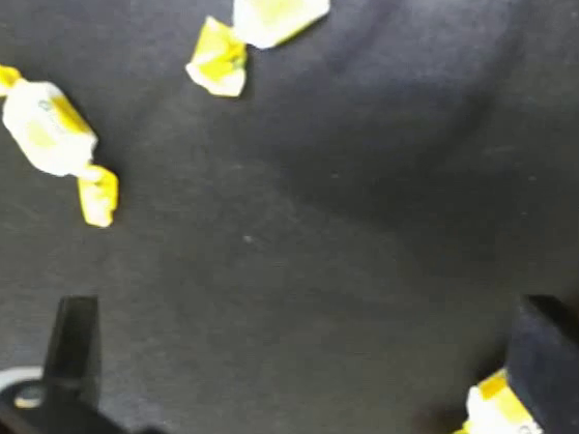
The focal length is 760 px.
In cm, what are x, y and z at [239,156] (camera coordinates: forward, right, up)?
(20.1, -1.3, 1.6)

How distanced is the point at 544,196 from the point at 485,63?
3.5cm

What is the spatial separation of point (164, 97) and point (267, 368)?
0.261ft

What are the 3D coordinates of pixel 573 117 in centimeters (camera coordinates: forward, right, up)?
(18.9, 6.4, 2.3)

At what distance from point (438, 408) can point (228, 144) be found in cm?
9.0

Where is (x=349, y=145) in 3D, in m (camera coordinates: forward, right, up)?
(0.197, 0.014, 0.018)

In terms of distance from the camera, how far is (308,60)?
19.4cm

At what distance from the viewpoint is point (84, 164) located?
0.649 ft

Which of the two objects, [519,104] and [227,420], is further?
[227,420]

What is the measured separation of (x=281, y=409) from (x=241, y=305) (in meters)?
0.032

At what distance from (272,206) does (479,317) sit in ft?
0.194

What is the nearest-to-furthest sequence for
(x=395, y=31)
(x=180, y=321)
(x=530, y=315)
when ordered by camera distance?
(x=530, y=315)
(x=395, y=31)
(x=180, y=321)

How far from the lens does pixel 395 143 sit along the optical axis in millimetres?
195

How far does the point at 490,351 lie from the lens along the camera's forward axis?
20.3 centimetres

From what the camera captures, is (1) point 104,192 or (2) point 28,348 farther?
(2) point 28,348

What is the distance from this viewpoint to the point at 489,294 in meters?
0.200

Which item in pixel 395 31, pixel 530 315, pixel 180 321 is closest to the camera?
pixel 530 315

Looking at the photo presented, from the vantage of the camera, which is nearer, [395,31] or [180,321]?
[395,31]

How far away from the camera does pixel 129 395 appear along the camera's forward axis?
220 millimetres

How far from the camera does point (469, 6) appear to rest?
0.187m

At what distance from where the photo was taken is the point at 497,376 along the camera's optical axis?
0.652ft

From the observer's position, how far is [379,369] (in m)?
0.208

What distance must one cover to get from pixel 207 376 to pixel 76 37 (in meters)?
0.101
